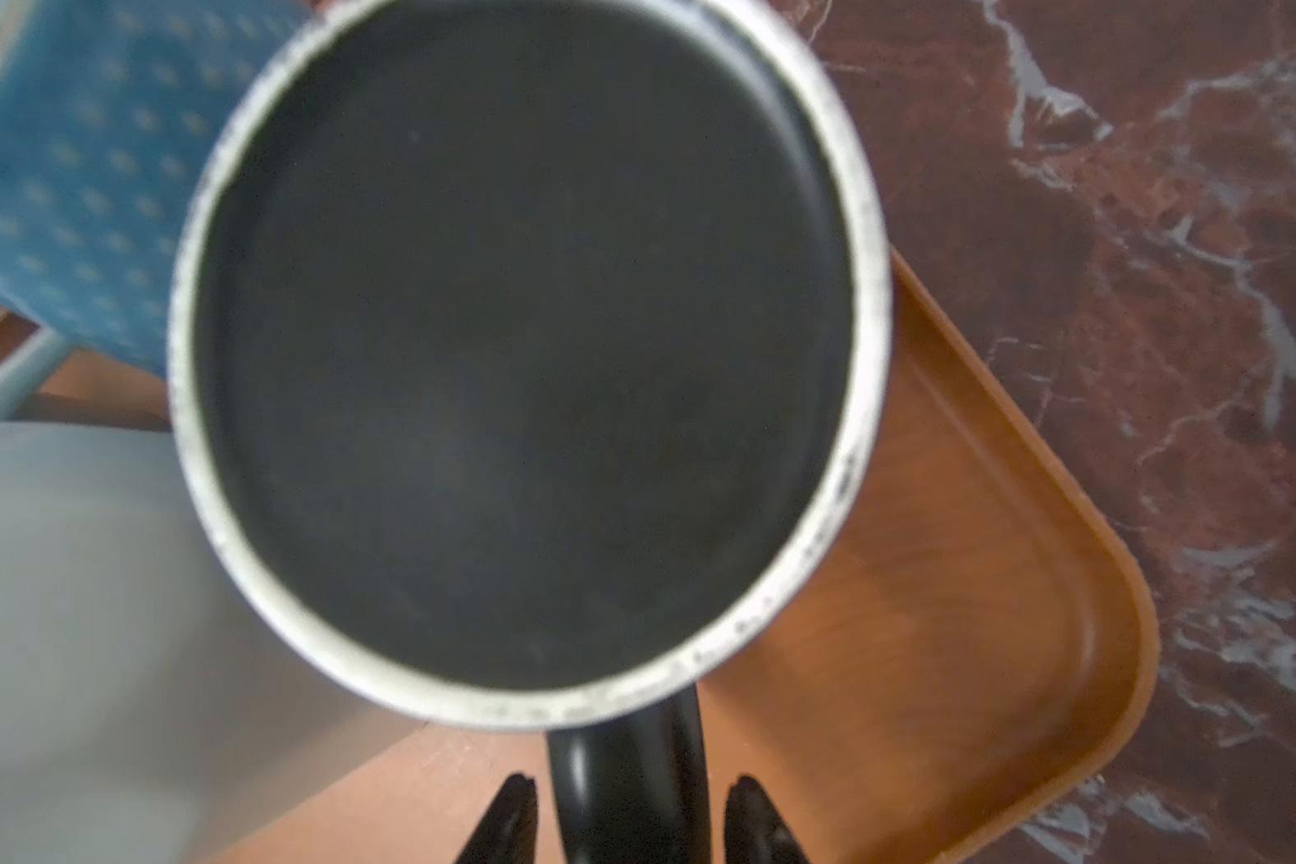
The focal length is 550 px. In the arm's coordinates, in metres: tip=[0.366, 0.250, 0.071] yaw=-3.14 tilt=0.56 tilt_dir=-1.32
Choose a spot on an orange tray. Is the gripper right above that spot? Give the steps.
Orange tray: pixel (942, 687)
Where the gripper would land: (617, 801)
Gap right in the image ≈ 0.075 m
Gap up in the image ≈ 0.006 m
Image right, in the arm's axes = (cos(yaw), sin(yaw)) = (cos(-3.14), sin(-3.14)) = (-1.000, -0.002)
Image up, in the arm's axes = (-sin(yaw), cos(yaw)) = (0.002, -1.000)
Move = gap right × image right + gap up × image up = 0.075 × (-1.000, -0.002) + 0.006 × (0.002, -1.000) = (-0.075, -0.006) m
New position = tip + move = (0.366, 0.250) + (-0.075, -0.006) = (0.291, 0.244) m
Length of the move = √((-0.075)² + (-0.006)²) = 0.075 m
Lined up (within 0.02 m)? 0.075 ≥ 0.02, so no
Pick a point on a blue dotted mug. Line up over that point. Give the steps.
Blue dotted mug: pixel (45, 105)
Where the gripper would land: (617, 801)
Gap right in the image ≈ -0.059 m
Gap up in the image ≈ 0.089 m
Image right, in the arm's axes = (cos(yaw), sin(yaw)) = (cos(-3.14), sin(-3.14)) = (-1.000, -0.002)
Image up, in the arm's axes = (-sin(yaw), cos(yaw)) = (0.002, -1.000)
Move = gap right × image right + gap up × image up = -0.059 × (-1.000, -0.002) + 0.089 × (0.002, -1.000) = (0.059, -0.089) m
New position = tip + move = (0.366, 0.250) + (0.059, -0.089) = (0.425, 0.161) m
Length of the move = √(0.059² + (-0.089)²) = 0.107 m
Lined up before moving (within 0.02 m)? 0.107 ≥ 0.02, so no
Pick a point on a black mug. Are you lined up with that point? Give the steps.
Black mug: pixel (531, 313)
Where the gripper would land: (617, 801)
Gap right in the image ≈ -0.004 m
Gap up in the image ≈ 0.066 m
Image right, in the arm's axes = (cos(yaw), sin(yaw)) = (cos(-3.14), sin(-3.14)) = (-1.000, -0.002)
Image up, in the arm's axes = (-sin(yaw), cos(yaw)) = (0.002, -1.000)
Move = gap right × image right + gap up × image up = -0.004 × (-1.000, -0.002) + 0.066 × (0.002, -1.000) = (0.004, -0.066) m
New position = tip + move = (0.366, 0.250) + (0.004, -0.066) = (0.370, 0.184) m
Length of the move = √(0.004² + (-0.066)²) = 0.066 m
Lined up (within 0.02 m)? 0.066 ≥ 0.02, so no
